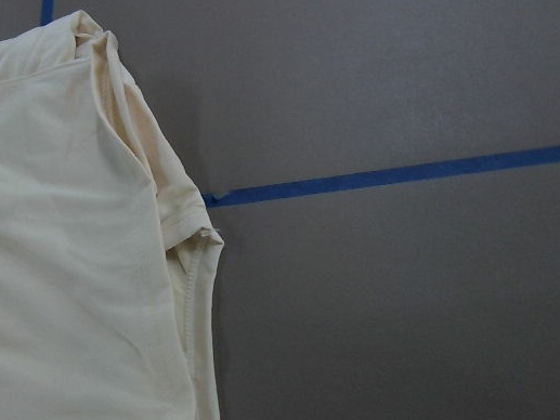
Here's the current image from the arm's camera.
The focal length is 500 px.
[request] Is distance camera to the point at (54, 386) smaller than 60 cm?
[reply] yes
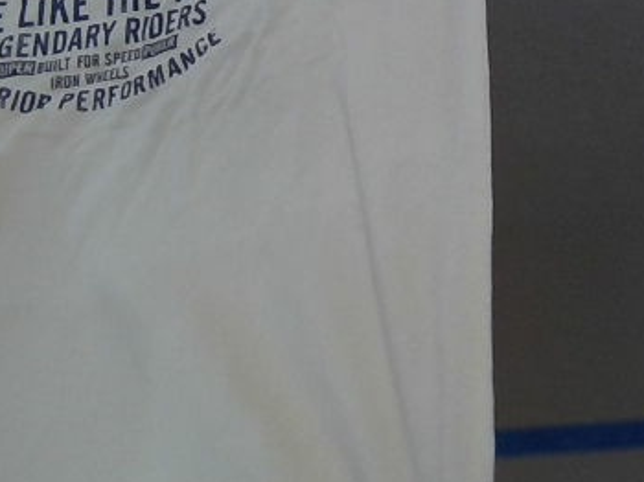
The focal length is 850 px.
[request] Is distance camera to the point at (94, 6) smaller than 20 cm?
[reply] no
